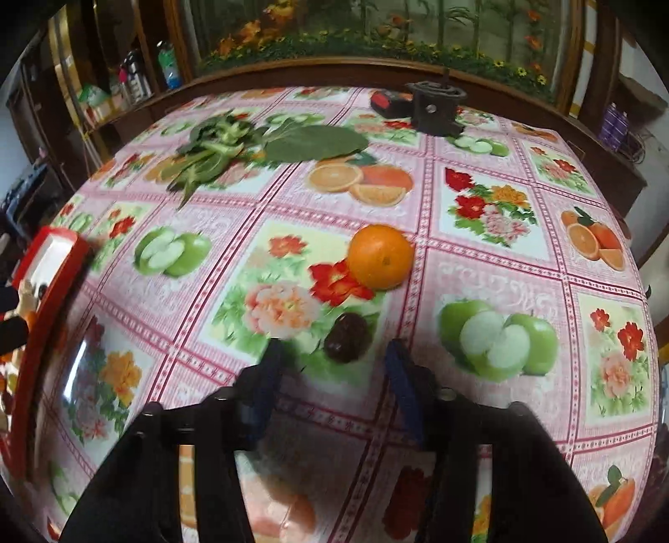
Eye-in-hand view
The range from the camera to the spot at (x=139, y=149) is 0.32 meters.
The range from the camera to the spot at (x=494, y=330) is 0.13 meters.
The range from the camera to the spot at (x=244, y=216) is 0.18 meters.
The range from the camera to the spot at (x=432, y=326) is 0.13 meters.
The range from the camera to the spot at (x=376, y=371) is 0.12 meters.
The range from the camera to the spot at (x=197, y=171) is 0.22 meters.
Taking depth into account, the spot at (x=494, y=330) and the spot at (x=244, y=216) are 0.19 meters apart.
